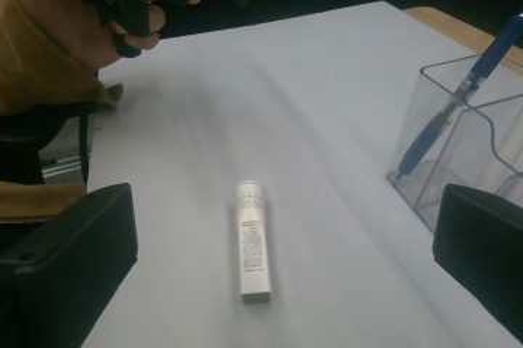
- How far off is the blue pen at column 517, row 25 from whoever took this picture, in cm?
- ~19.7 cm
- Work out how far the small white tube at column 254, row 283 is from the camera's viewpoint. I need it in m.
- ~0.196 m
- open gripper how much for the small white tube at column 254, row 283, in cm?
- ~1.8 cm
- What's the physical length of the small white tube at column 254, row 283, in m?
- ~0.089 m
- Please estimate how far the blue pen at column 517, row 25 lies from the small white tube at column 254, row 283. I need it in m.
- ~0.231 m
